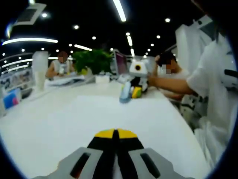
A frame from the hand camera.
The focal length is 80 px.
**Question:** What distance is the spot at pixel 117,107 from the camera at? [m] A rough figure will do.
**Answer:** 0.21 metres.

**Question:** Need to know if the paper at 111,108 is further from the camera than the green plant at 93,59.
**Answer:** No.

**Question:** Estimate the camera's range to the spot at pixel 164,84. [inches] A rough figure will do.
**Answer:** 13 inches.

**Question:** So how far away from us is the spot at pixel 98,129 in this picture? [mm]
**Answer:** 125 millimetres.

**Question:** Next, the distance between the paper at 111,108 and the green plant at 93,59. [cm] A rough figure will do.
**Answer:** 43 centimetres.

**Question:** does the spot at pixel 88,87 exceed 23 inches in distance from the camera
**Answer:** No.

